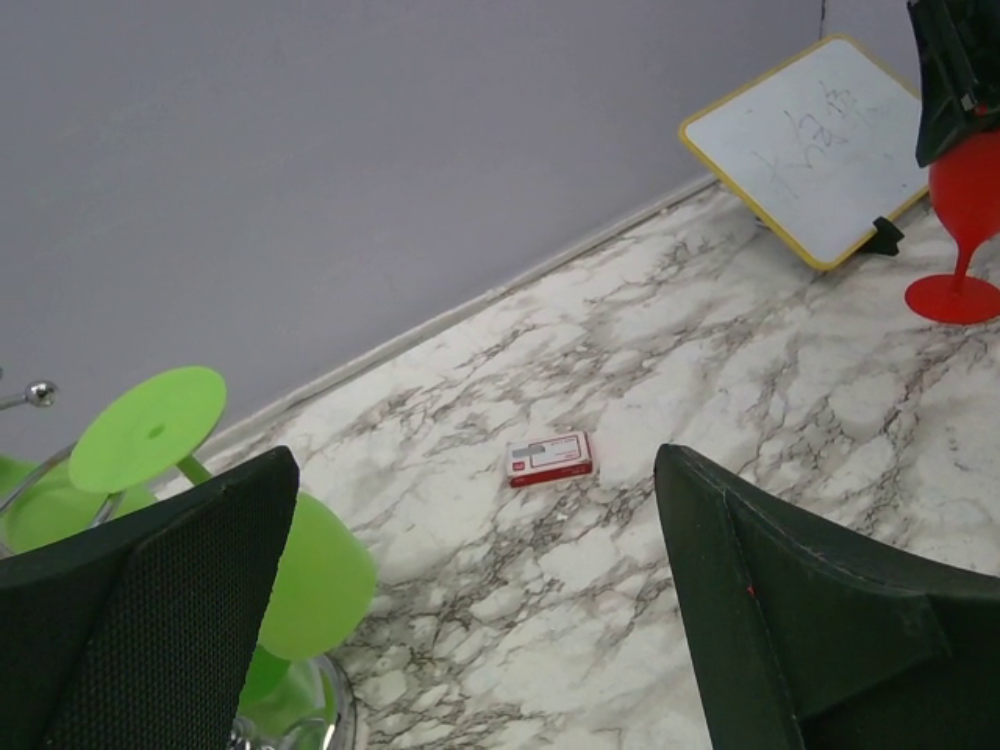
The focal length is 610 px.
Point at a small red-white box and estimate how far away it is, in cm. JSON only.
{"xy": [560, 457], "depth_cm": 50.4}
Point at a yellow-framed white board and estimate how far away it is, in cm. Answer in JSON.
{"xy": [814, 141], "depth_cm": 64.2}
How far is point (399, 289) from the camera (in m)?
0.706
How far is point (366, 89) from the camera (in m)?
0.583
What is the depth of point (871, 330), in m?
0.544
